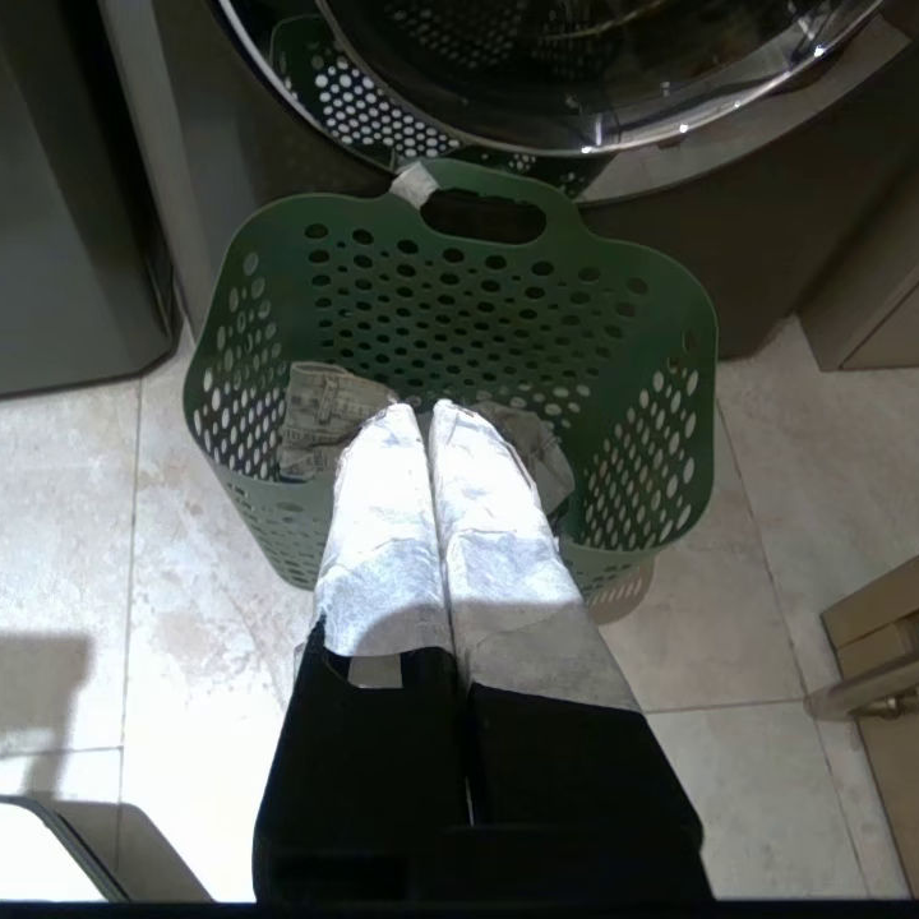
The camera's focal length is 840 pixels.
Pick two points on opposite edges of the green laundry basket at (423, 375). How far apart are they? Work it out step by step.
Actual size: about 39.4 cm
Opposite edges: (190, 367), (713, 385)
Apparent size = sqrt((713 - 190)^2 + (385 - 367)^2) = 523 px
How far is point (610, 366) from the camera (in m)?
0.77
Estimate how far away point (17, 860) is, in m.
0.51
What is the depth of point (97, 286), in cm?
80.8
